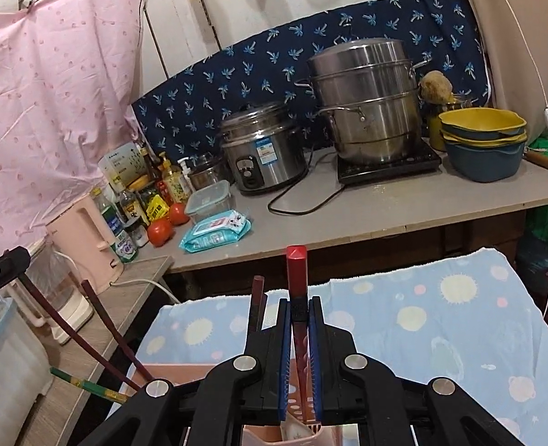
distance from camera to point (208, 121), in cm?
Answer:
111.7
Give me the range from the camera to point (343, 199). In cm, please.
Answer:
69.4
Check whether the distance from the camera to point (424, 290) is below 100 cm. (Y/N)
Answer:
Y
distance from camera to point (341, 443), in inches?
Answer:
9.3
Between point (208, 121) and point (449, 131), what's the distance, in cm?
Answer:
91.3
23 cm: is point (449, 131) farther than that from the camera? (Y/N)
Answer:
Y
